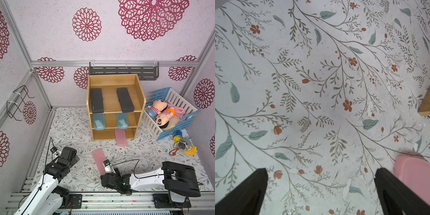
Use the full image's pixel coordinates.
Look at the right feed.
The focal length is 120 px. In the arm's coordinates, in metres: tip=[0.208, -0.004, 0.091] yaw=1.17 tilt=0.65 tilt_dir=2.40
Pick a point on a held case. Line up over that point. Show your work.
Held case: at (416, 178)
Where the gripper would land: (310, 151)
Offset right in the picture ≈ 0.186 m
Offset up in the picture ≈ -0.054 m
Picture right, in the arm's axes = (cos(yaw), sin(yaw)) = (cos(1.17), sin(1.17)) = (0.390, 0.921)
Picture up, in the arm's axes = (-sin(yaw), cos(yaw)) = (-0.921, 0.390)
Move = offset right × picture right + offset up × picture up = 0.186 × (0.390, 0.921) + (-0.054) × (-0.921, 0.390) = (0.122, 0.150) m
New position = tip + move = (0.208, -0.004) + (0.122, 0.150) = (0.330, 0.146) m
Length of the move = √(0.122² + 0.150²) = 0.193 m
Already lined up (within 0.02 m)? 0.193 ≥ 0.02, so no
